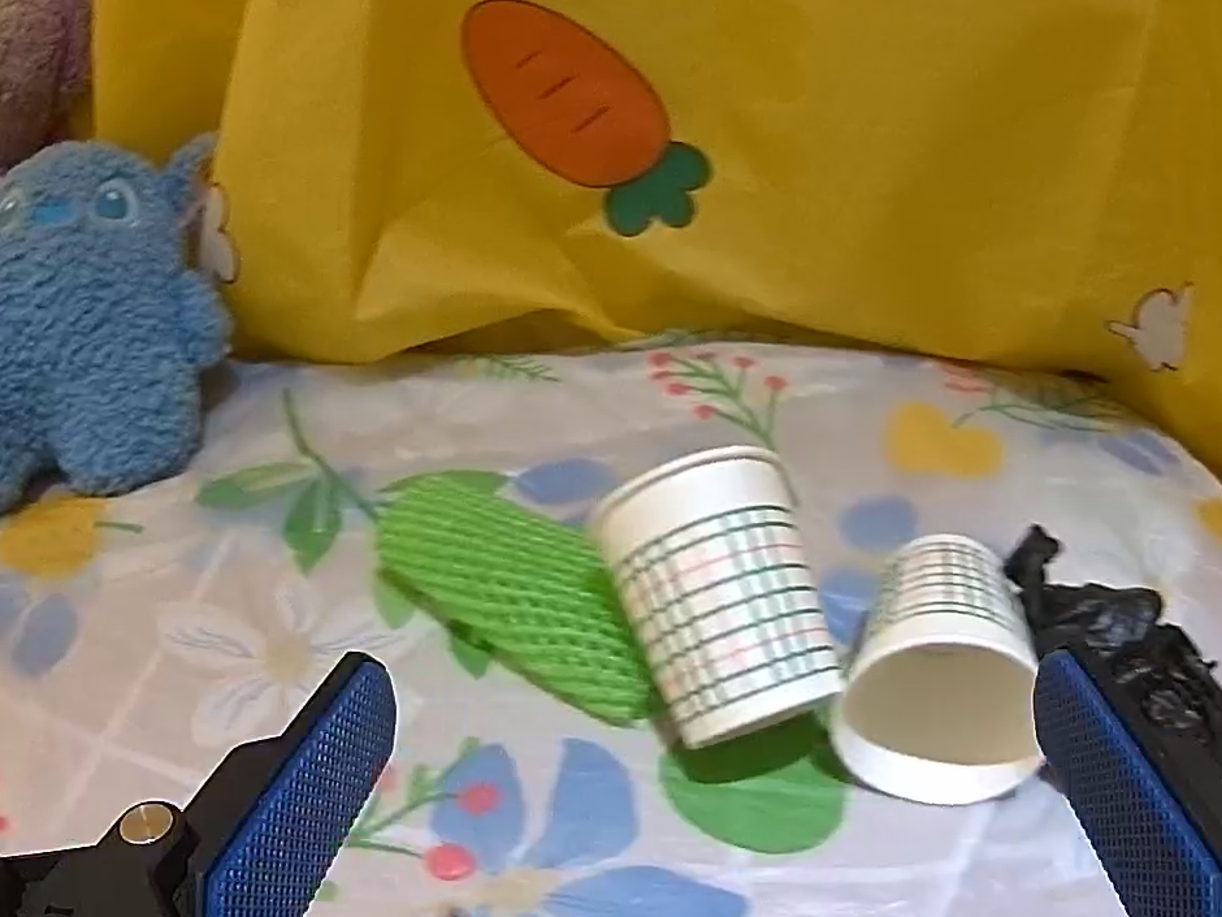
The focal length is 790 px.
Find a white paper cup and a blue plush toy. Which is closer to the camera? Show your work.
White paper cup: at (698, 541), depth: about 22.3 cm
Blue plush toy: at (63, 341), depth: about 27.0 cm
Compare the depths: 22.3 < 27.0
Answer: white paper cup
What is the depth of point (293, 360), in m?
0.387
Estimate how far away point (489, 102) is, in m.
0.384
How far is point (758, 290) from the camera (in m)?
0.446
